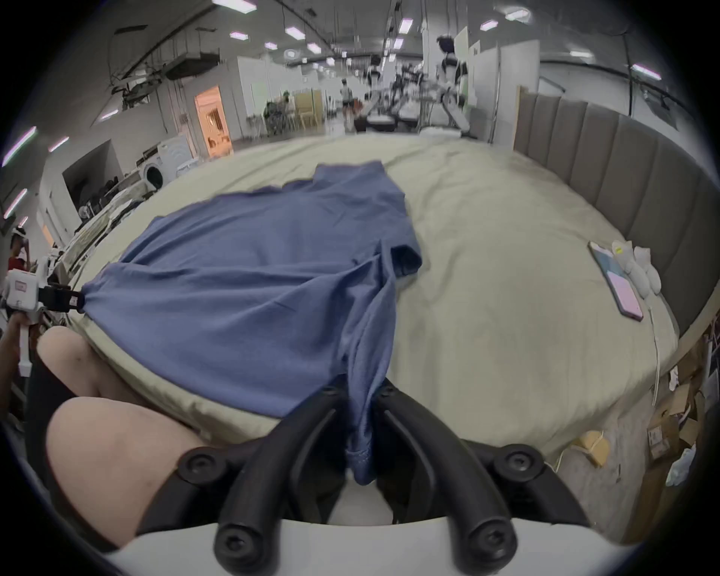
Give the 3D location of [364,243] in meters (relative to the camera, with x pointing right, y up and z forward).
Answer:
(0.005, 0.047, 0.218)

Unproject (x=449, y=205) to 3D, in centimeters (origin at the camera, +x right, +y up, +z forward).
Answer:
(14.4, 13.3, 30.9)

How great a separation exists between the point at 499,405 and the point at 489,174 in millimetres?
553

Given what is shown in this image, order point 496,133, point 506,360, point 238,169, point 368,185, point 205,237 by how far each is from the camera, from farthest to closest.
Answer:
point 496,133, point 238,169, point 368,185, point 205,237, point 506,360

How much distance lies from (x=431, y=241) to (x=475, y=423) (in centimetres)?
20.0

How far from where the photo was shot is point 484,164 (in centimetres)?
50.4

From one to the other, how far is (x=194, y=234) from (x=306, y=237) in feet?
0.635

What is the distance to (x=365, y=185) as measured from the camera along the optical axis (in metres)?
0.342

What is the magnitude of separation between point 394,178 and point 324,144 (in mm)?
526

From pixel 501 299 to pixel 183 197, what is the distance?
85.9 cm

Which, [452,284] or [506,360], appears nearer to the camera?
[506,360]

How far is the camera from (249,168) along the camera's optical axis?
1.879 feet

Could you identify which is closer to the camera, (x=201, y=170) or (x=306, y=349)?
(x=306, y=349)

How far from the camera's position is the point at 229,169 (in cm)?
64.7

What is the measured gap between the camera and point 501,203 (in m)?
0.322

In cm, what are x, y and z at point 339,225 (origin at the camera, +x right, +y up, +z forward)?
(-2.4, 7.3, 24.3)

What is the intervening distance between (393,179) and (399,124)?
3.785 meters

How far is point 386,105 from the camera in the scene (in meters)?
2.851

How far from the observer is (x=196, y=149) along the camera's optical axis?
1.916 m

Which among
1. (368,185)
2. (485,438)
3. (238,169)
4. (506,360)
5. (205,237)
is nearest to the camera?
(485,438)

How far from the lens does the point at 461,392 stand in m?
0.135

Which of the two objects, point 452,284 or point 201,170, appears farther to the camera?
point 201,170

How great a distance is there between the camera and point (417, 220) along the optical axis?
27.8cm
